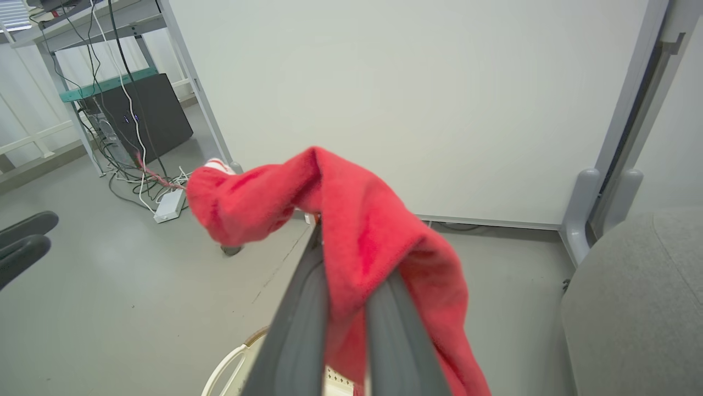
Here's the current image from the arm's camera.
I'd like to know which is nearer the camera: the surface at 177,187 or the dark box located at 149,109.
the surface at 177,187
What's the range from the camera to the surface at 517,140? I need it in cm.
57.8 cm
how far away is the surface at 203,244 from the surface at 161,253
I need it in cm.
15.9 cm
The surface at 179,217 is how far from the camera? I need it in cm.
112.3 cm
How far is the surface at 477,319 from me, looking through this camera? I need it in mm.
584 mm
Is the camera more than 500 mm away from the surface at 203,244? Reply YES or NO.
YES
